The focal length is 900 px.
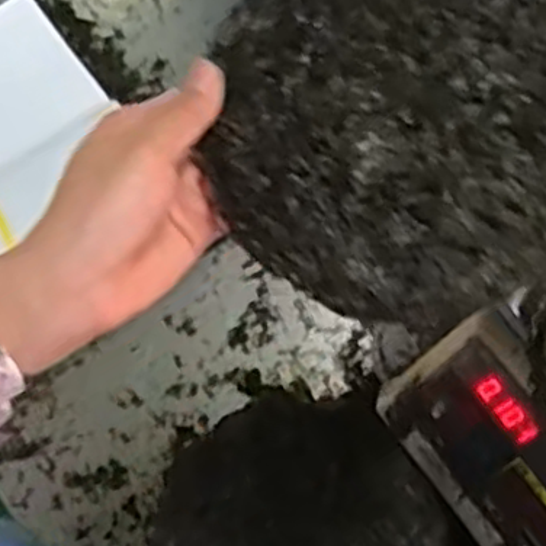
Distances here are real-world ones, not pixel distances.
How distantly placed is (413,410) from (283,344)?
251mm

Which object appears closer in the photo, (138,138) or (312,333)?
(138,138)

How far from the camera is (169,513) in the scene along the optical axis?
634 mm

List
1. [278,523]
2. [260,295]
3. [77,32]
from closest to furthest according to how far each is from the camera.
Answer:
[278,523], [260,295], [77,32]

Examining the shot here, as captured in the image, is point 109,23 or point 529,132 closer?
point 529,132

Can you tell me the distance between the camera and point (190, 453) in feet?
2.171

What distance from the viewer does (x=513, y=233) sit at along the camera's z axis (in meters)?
0.394

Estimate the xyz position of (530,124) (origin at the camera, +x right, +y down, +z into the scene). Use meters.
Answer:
(0.114, -0.066, 0.401)

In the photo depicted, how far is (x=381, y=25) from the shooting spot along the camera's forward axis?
429 millimetres

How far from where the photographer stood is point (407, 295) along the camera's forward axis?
0.396 meters

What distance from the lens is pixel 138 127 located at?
412 mm

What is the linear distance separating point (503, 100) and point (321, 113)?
82mm

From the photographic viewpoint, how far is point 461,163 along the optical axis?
40.3 cm

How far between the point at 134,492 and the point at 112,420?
0.073 meters

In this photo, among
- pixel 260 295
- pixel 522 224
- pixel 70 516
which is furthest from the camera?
pixel 260 295

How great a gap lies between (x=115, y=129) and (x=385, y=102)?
4.84 inches

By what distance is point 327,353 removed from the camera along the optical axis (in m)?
0.889

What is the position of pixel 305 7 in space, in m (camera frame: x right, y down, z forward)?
(0.016, -0.125, 0.439)

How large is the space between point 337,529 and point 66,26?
2.298 ft

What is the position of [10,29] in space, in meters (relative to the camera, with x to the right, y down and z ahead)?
(-0.283, -0.262, 1.012)

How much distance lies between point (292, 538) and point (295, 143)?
1.002 feet

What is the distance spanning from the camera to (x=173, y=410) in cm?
86.9

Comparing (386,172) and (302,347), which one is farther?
(302,347)
